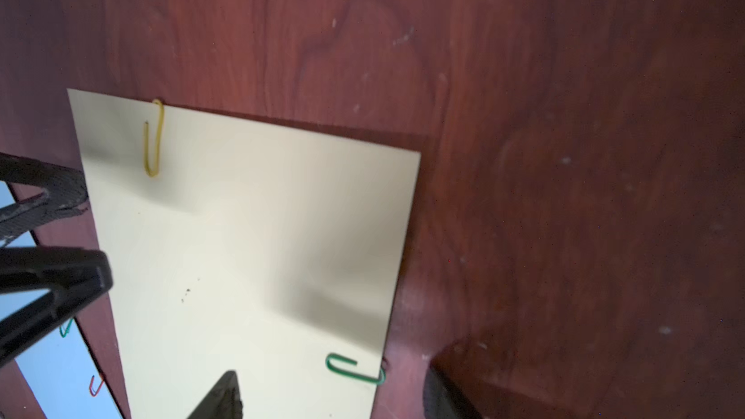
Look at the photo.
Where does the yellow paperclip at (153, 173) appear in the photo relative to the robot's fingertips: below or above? above
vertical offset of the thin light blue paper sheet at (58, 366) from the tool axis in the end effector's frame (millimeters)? down by 101 millimetres
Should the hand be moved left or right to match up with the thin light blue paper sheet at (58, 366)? left
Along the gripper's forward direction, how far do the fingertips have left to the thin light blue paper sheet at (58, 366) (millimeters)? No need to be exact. approximately 87 millimetres
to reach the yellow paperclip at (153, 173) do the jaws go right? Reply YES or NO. NO
